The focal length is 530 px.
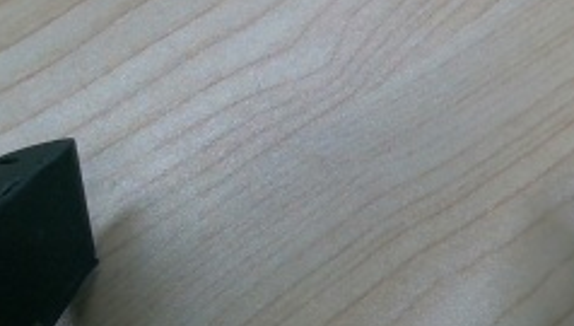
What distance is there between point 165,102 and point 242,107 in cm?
1.6

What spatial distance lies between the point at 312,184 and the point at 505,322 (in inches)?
1.70

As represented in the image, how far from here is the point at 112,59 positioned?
0.372 ft

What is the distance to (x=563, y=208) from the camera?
0.098 metres

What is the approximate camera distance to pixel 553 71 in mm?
110

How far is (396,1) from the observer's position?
11.8 centimetres

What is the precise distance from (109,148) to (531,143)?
0.084 metres

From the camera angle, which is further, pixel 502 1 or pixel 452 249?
pixel 502 1

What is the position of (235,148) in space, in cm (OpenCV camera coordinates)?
(-1.0, -0.3, 10.5)

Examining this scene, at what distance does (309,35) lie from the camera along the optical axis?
11.5 cm

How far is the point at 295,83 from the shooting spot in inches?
4.33

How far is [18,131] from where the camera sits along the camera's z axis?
0.352 ft

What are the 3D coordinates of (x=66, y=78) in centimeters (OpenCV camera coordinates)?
(-4.6, -1.8, 11.2)

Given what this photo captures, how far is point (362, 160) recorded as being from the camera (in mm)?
103

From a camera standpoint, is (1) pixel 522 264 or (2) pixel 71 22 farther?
(2) pixel 71 22

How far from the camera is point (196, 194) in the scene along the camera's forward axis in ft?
0.333

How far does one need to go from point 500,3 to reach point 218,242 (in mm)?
81

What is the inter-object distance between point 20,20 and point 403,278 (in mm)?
98

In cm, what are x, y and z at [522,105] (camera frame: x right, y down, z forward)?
(4.9, -1.2, 10.7)
